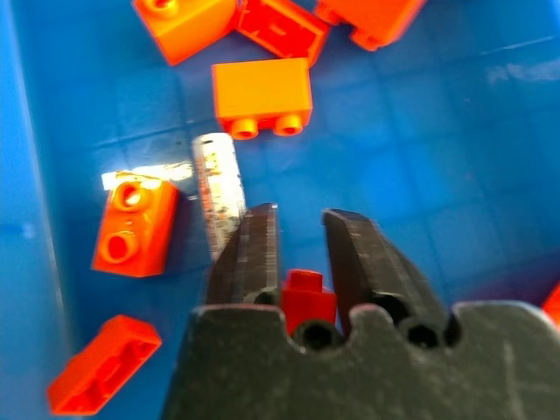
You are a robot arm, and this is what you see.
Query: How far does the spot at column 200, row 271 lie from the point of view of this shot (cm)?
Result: 11.9 centimetres
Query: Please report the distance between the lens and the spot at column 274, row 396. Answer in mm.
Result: 47 millimetres
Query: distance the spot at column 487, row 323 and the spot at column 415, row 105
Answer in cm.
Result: 9.4 centimetres
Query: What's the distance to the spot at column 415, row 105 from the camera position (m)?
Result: 0.129 metres
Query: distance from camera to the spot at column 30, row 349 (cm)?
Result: 10.2 centimetres
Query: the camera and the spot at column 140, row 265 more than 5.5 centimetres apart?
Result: yep
